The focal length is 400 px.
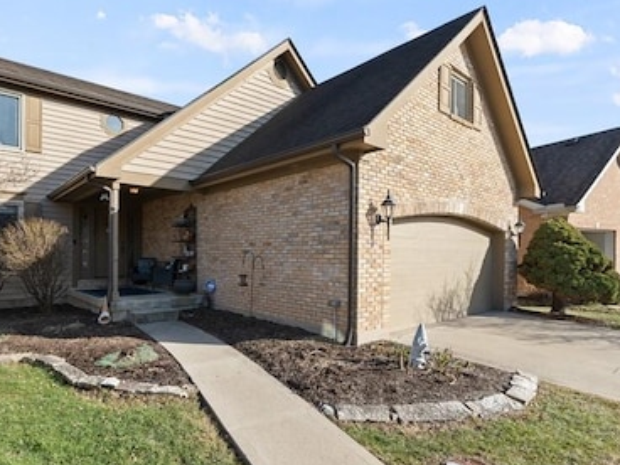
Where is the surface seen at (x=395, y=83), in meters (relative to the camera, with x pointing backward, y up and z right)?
(-8.33, 2.86, 1.53)

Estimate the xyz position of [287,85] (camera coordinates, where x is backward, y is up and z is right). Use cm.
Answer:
(-1233, 439, -81)

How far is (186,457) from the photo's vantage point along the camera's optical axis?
136 inches

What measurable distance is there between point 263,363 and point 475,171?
733 cm

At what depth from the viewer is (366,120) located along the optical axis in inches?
275

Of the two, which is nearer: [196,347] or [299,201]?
[196,347]

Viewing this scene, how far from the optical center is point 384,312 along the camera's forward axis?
7.60m

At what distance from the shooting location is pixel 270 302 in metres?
8.29

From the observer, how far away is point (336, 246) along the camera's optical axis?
7.19 meters

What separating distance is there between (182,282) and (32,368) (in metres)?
4.91

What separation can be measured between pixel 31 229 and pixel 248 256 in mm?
5065

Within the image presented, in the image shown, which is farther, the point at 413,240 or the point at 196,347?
the point at 413,240

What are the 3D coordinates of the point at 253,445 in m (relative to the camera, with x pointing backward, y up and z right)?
(-3.72, -2.03, -0.56)

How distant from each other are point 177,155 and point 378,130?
200 inches

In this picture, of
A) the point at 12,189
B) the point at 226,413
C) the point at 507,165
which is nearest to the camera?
the point at 226,413

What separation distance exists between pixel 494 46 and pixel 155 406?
1031cm

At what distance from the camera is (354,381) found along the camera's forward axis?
534 centimetres

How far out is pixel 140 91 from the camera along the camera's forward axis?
48.6 feet

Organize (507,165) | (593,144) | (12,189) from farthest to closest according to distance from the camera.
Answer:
(593,144) > (507,165) > (12,189)

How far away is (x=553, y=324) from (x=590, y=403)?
5.25 meters

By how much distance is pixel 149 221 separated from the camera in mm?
12488

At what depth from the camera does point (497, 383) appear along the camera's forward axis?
566cm
